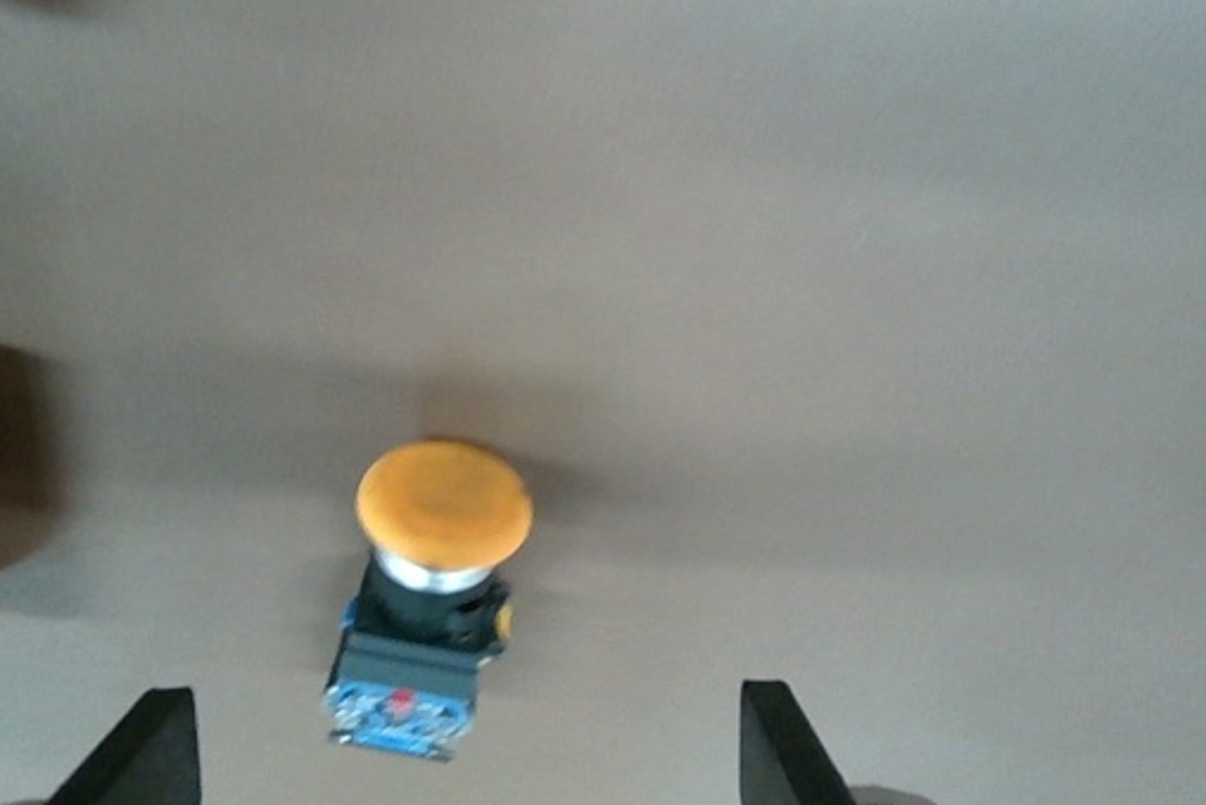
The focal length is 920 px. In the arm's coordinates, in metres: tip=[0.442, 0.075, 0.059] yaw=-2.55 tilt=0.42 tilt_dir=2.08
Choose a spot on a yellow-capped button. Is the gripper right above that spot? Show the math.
Yellow-capped button: pixel (438, 502)
Going straight down, the gripper lands at: (489, 560)
Offset right in the picture ≈ -0.011 m
Offset up in the picture ≈ 0.009 m
Picture right, in the arm's axes = (cos(yaw), sin(yaw)) = (cos(-2.55), sin(-2.55)) = (-0.830, -0.558)
Picture up, in the arm's axes = (-sin(yaw), cos(yaw)) = (0.558, -0.830)
Move = offset right × picture right + offset up × picture up = -0.011 × (-0.830, -0.558) + 0.009 × (0.558, -0.830) = (0.014, -0.001) m
New position = tip + move = (0.442, 0.075) + (0.014, -0.001) = (0.456, 0.074) m
Length of the move = √(0.014² + (-0.001)²) = 0.014 m
Lined up (within 0.02 m)? 0.014 < 0.02, so yes
